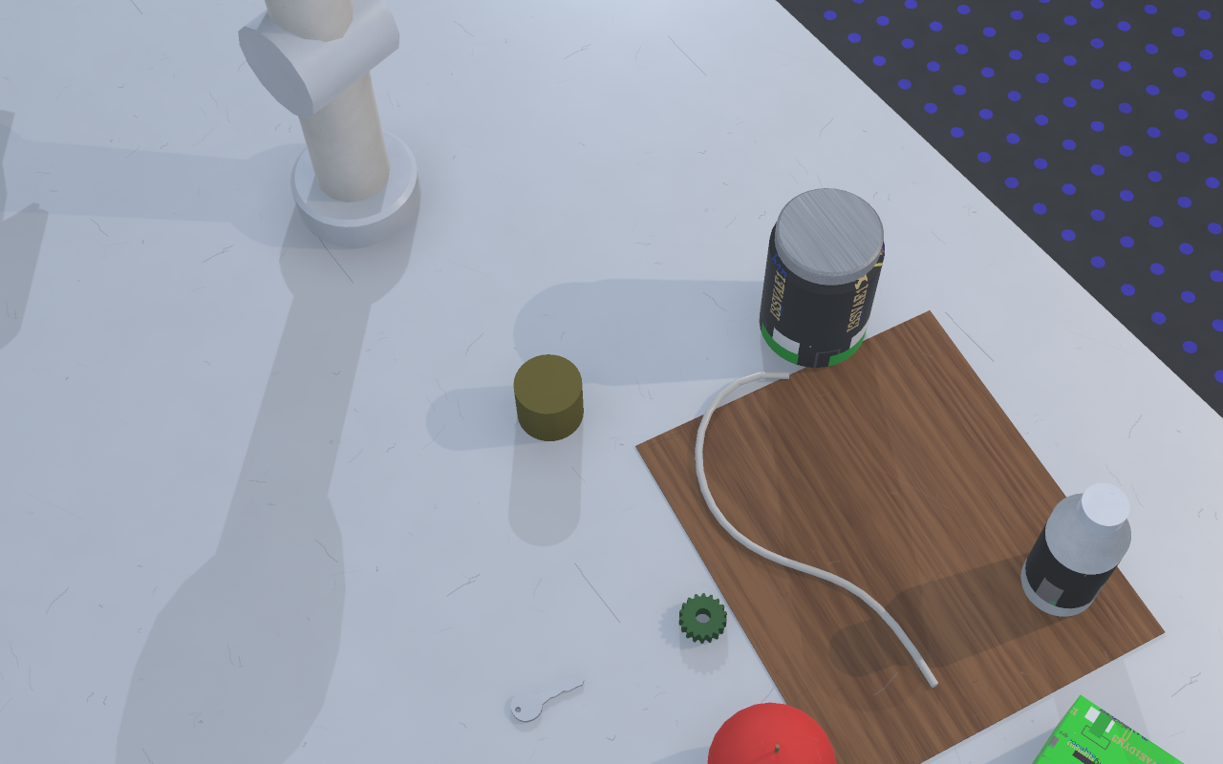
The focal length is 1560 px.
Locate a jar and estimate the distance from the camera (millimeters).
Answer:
(821,277), 1073 millimeters

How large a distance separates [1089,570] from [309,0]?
2.069ft

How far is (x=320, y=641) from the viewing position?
107.5cm

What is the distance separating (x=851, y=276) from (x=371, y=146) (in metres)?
0.38

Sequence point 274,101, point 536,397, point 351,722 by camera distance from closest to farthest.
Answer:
point 351,722 < point 536,397 < point 274,101

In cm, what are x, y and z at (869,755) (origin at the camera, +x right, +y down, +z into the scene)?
(17.0, 24.7, 102.9)

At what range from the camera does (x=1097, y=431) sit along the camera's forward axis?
1.15 meters

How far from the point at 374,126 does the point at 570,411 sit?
26.3 centimetres

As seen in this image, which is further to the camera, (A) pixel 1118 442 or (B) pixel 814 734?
(A) pixel 1118 442

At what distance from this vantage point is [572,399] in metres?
1.12

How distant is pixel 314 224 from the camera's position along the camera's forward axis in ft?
4.02

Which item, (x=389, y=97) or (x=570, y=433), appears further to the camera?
(x=389, y=97)

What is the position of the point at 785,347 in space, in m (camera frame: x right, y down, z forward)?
(0.130, -0.026, 1.160)

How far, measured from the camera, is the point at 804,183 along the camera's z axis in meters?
1.26

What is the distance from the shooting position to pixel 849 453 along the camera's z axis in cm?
114.1

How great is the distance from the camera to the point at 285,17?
1.04 meters

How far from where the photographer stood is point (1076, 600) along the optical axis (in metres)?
1.05

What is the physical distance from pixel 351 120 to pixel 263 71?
0.07m
